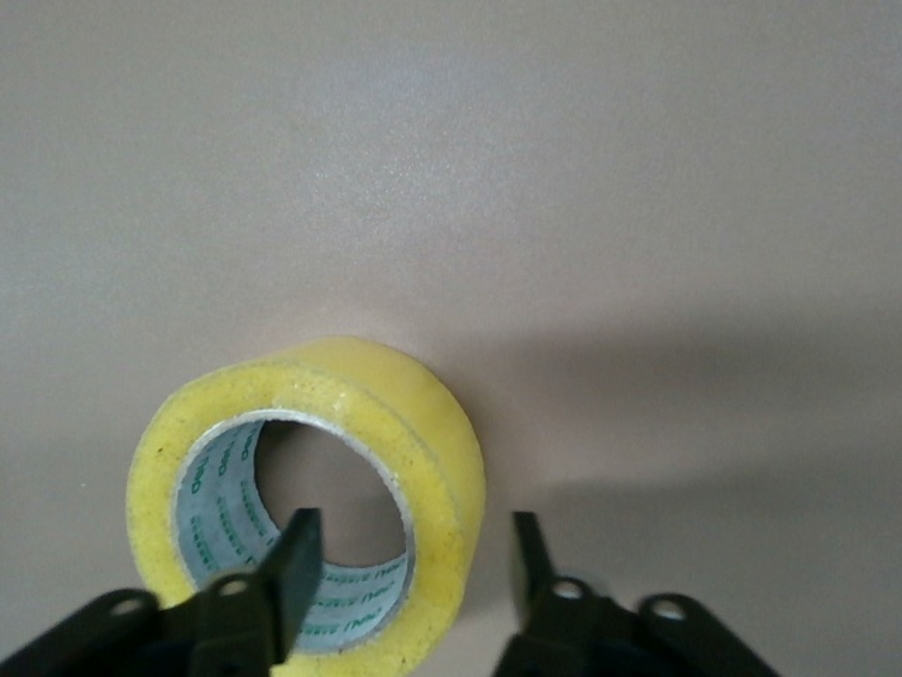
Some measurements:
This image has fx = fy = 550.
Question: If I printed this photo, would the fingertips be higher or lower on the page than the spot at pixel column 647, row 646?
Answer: higher

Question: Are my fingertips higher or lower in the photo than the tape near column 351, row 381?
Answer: lower

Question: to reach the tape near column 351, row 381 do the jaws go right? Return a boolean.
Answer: false

